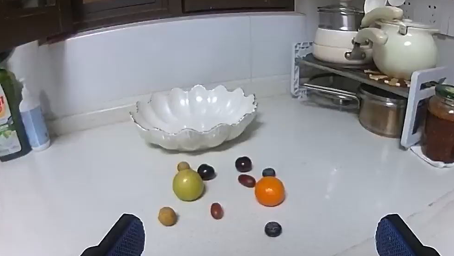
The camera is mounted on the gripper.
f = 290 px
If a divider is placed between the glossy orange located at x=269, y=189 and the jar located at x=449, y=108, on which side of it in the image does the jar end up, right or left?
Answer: Right.
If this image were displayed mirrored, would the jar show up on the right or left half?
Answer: Left.
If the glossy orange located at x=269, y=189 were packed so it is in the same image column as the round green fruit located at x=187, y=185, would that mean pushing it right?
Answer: No.
